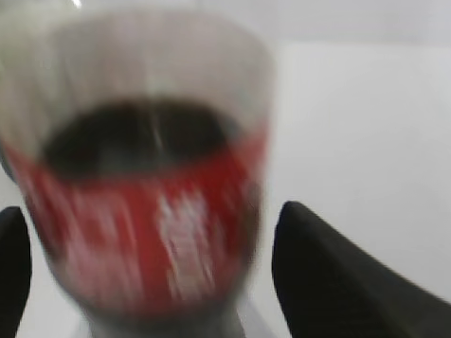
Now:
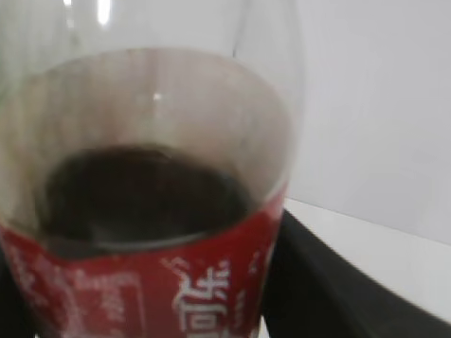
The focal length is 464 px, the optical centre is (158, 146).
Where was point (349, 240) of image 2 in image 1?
[402, 92]
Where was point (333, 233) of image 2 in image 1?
[382, 89]
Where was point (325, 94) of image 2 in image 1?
out of view
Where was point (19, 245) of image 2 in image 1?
on the gripper
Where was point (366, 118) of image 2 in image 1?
out of view
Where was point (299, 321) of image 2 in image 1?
on the gripper
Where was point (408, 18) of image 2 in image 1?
out of view
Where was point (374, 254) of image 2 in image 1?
[438, 101]
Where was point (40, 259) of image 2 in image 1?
on the gripper
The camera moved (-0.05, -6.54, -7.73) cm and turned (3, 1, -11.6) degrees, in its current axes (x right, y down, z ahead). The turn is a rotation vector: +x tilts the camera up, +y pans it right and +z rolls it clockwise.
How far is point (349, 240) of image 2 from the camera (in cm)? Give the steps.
Match in image 1: (402, 92)
Lens distortion: small
Without the rotation = (402, 92) rotated by (-3, -1, 11.6) degrees = (395, 165)
Disparity in y = 165 − 240 = -75 px
Pixels from centre = 165 − 146 = 19 px
Depth = (focal length × move down − pixels from centre × move ahead) ÷ disparity = (464 × (-6.54) − 19 × (-7.73)) ÷ (-75) = (-3034.56 − (-146.87)) ÷ (-75) = -2887.69 ÷ (-75) = 38.5 cm
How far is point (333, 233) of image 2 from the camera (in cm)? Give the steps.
Match in image 1: (382, 89)
Lens distortion: small
Without the rotation = (382, 89) rotated by (-3, -1, 11.6) degrees = (376, 159)
Disparity in y = 159 − 233 = -74 px
Pixels from centre = 159 − 146 = 13 px
Depth = (focal length × move down − pixels from centre × move ahead) ÷ disparity = (464 × (-6.54) − 13 × (-7.73)) ÷ (-74) = (-3034.56 − (-100.49)) ÷ (-74) = -2934.07 ÷ (-74) = 39.6 cm
